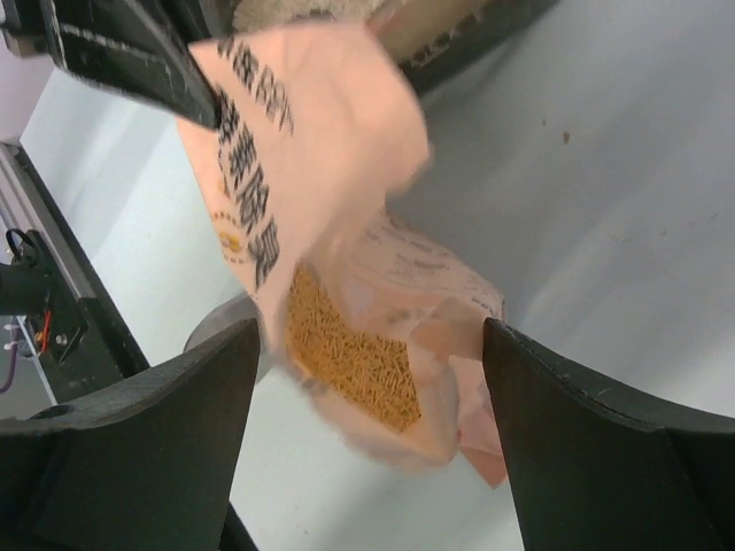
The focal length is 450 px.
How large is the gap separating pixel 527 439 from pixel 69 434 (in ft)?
0.305

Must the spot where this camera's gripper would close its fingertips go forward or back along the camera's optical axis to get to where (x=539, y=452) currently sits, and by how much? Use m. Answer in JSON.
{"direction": "back", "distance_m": 0.050}

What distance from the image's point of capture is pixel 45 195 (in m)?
0.641

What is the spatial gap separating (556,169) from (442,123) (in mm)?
97

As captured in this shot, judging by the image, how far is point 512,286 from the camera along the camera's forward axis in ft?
1.046

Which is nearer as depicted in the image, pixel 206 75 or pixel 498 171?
pixel 206 75

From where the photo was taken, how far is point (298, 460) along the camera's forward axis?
393 mm

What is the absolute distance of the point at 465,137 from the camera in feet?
1.131

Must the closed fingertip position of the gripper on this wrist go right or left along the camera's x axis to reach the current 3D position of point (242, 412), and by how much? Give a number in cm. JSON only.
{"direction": "left", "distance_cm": 3.7}

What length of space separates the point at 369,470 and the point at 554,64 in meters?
0.336

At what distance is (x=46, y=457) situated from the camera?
5.4 cm

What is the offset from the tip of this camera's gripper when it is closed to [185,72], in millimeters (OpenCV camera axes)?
(-85, -112, 56)

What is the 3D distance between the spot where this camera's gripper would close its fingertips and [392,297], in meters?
0.024

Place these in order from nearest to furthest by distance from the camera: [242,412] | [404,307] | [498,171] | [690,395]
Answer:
1. [242,412]
2. [404,307]
3. [690,395]
4. [498,171]

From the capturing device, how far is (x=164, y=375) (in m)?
0.095

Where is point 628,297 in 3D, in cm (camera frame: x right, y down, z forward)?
(16.3, 1.3, 28.4)

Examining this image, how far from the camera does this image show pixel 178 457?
3.50 inches

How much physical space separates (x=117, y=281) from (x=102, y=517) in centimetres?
54.4

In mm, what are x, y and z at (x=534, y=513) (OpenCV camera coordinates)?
(37, 54, 103)

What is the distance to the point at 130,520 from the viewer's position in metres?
0.073

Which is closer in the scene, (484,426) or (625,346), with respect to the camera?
(625,346)

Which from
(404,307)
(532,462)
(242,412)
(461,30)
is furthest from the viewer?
(461,30)

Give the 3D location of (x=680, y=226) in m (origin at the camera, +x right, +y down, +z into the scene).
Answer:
(0.190, -0.032, 0.274)

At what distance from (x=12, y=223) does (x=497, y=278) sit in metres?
0.719

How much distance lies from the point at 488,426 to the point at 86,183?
58.5cm

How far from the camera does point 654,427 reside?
6.2 cm

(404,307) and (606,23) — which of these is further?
(606,23)
